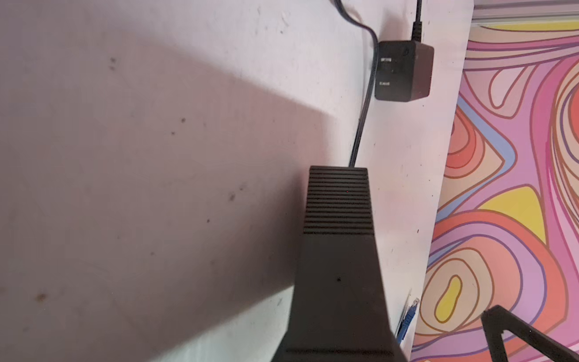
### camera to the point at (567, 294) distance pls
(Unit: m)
~0.425m

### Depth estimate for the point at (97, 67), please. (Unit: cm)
~7.4cm

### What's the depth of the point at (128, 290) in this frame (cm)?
~8.9cm

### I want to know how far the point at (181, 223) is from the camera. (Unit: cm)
~9.8cm

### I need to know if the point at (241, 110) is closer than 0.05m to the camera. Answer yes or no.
no

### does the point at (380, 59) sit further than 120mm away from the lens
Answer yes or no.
yes

